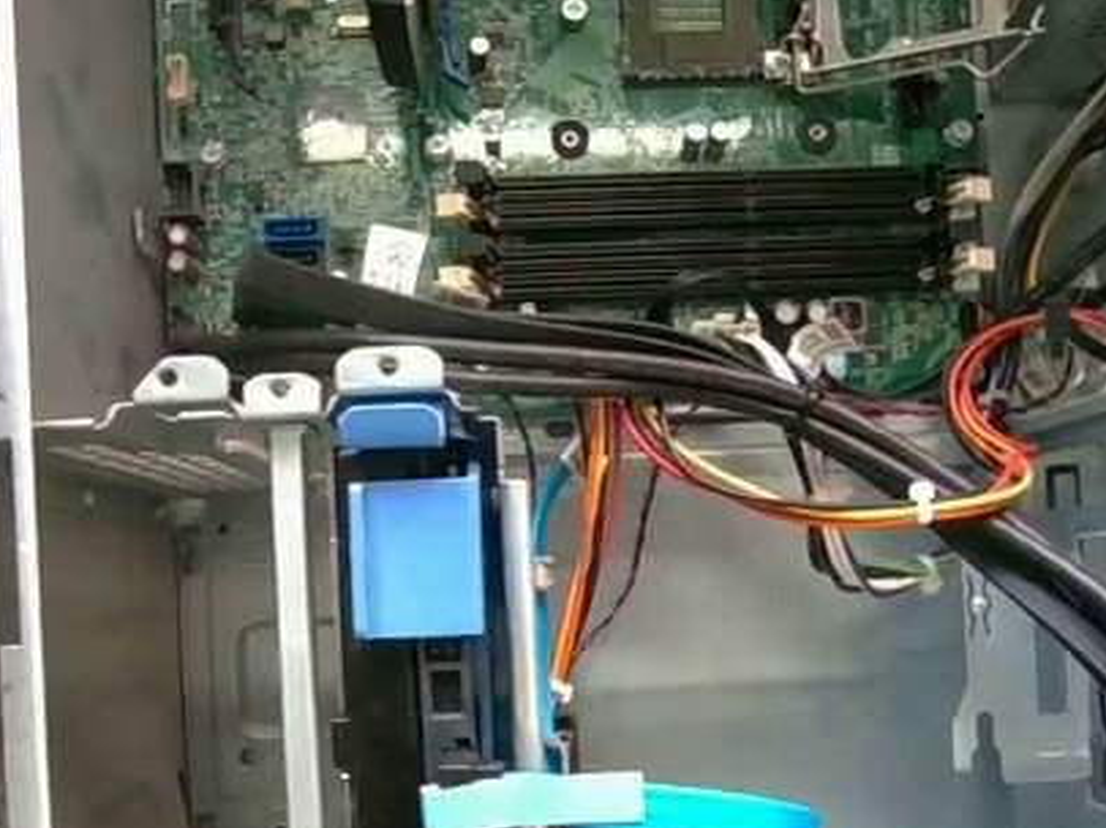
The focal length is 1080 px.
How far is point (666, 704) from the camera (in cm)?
34.0
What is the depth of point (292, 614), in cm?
18.1
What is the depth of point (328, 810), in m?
0.185
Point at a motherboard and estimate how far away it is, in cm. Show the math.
Position in the image: (483, 107)
Edges: (164, 152), (979, 152)
Size in pixels = 979 − 164 = 815 px
Real size ≈ 24.4 cm
Distance = focal length × real size / size in pixels = 1080 × 24.4 / 815 = 32.3 cm
